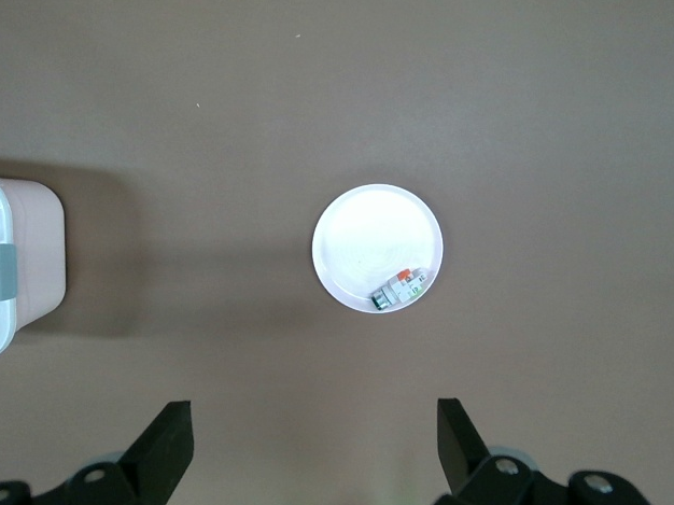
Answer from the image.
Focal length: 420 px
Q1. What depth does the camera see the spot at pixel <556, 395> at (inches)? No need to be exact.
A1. approx. 25 in

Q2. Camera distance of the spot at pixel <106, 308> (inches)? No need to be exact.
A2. approx. 25 in

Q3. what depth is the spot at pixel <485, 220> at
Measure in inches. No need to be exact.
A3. approx. 23 in

